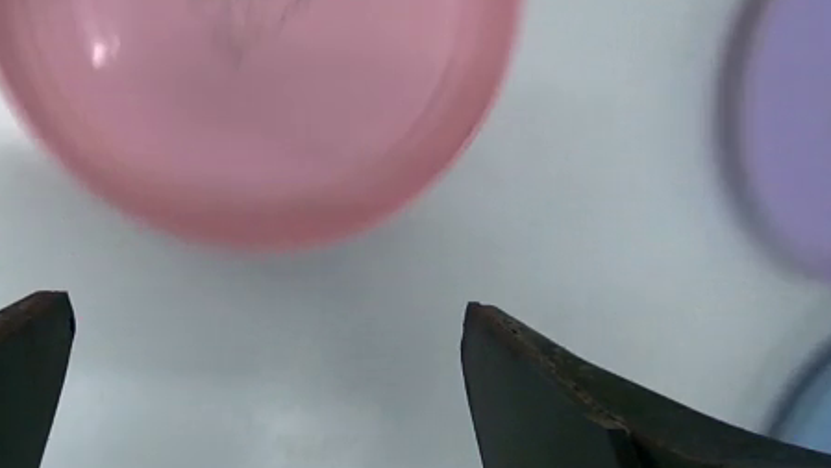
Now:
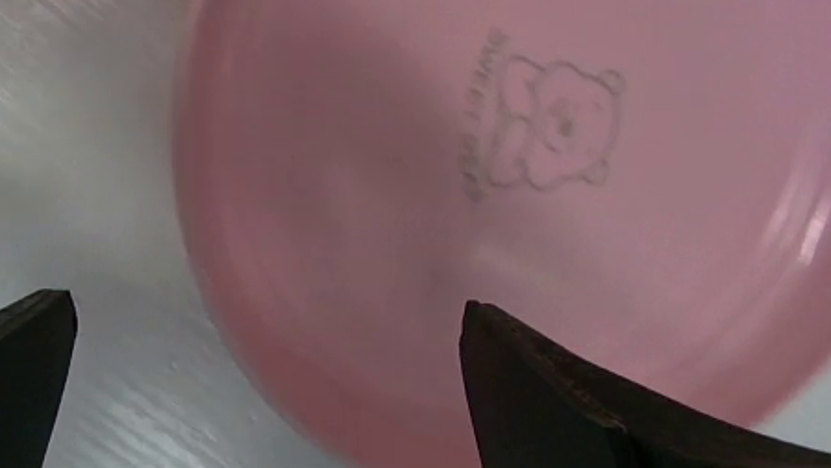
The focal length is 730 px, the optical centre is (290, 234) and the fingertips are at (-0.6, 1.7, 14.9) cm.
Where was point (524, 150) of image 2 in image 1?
[249, 10]
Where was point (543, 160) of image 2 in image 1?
[265, 8]
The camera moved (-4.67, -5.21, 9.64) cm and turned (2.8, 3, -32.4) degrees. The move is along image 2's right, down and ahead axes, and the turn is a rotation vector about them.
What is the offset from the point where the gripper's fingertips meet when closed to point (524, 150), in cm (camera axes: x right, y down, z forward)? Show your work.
Match in image 1: (249, 10)
Lens distortion: small
With the camera's turn undone = (249, 10) rotated by (-2.8, -3, 32.4) degrees = (329, 49)
Parallax in x = 329 - 524 = -195 px
Pixels from centre = 329 - 290 = 39 px
Depth = (focal length * move right - pixels from centre * move ahead) / parallax = (730 * (-4.67) - 39 * 9.64) / (-195) = (-3409.1 - 375.96) / (-195) = -3785.06 / (-195) = 19.4 cm
Right of the camera = (x - centre x) * depth / focal length = (524 - 290) * 19.4 / 730 = 6.2 cm
Down from the camera = (y - centre y) * depth / focal length = (150 - 234) * 19.4 / 730 = -2.2 cm
Offset = (right, down, depth) - fingertips = (6.2, -2.2, 19.4) - (-0.6, 1.7, 14.9) = (6.8, -3.9, 4.5) cm
Between the fingers? no
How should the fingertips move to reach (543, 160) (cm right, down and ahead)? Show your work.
Match in image 1: (265, 8)
Lens distortion: small
With the camera's turn undone = (265, 8) rotated by (-2.8, -3, 32.4) degrees = (343, 56)
Parallax in x = 343 - 543 = -200 px
Pixels from centre = 343 - 290 = 53 px
Depth = (focal length * move right - pixels from centre * move ahead) / parallax = (730 * (-4.67) - 53 * 9.64) / (-200) = (-3409.1 - 510.92) / (-200) = -3920.02 / (-200) = 19.6 cm
Right of the camera = (x - centre x) * depth / focal length = (543 - 290) * 19.6 / 730 = 6.8 cm
Down from the camera = (y - centre y) * depth / focal length = (160 - 234) * 19.6 / 730 = -2.0 cm
Offset = (right, down, depth) - fingertips = (6.8, -2.0, 19.6) - (-0.6, 1.7, 14.9) = (7.4, -3.7, 4.7) cm
Between the fingers? no
